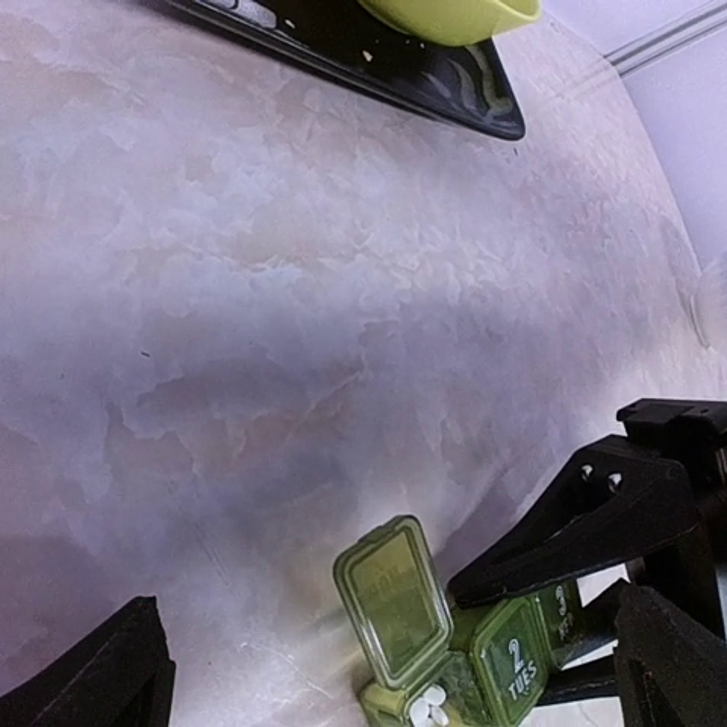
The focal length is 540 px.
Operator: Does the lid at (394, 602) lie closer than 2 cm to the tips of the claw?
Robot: no
